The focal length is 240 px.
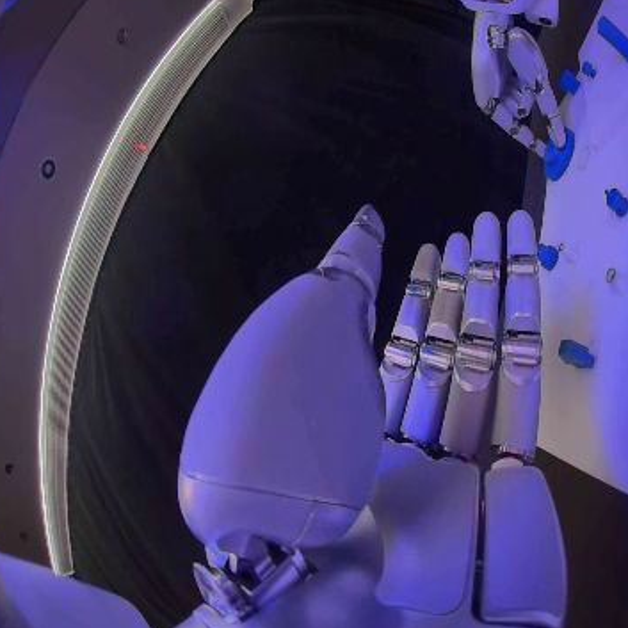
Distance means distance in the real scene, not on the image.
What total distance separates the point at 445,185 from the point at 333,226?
0.355 meters

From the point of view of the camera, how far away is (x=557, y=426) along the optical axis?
0.096 m

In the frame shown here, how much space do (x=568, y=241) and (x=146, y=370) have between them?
1022 mm

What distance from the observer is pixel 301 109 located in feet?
2.596

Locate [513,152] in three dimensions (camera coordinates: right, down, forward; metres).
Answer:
(0.623, -0.417, 0.536)

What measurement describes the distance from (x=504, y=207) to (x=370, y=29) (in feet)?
3.066

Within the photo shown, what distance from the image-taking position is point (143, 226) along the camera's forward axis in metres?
0.886

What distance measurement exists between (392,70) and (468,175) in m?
0.487

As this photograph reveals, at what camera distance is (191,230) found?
2.634 feet

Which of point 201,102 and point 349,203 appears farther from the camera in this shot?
point 201,102

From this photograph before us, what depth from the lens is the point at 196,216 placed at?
0.809m

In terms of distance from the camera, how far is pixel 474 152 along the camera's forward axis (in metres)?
0.600

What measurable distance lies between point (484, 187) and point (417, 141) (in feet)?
0.815

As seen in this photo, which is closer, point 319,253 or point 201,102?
point 319,253

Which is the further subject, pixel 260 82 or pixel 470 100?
pixel 260 82

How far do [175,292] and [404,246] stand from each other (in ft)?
2.431

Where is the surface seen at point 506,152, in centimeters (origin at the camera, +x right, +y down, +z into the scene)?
(59.8, -41.5, 54.5)

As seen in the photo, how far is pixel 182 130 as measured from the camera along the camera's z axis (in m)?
0.955

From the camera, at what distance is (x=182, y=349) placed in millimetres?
720

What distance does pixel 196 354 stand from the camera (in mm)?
705

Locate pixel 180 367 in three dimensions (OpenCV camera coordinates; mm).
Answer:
(-422, 135, 710)
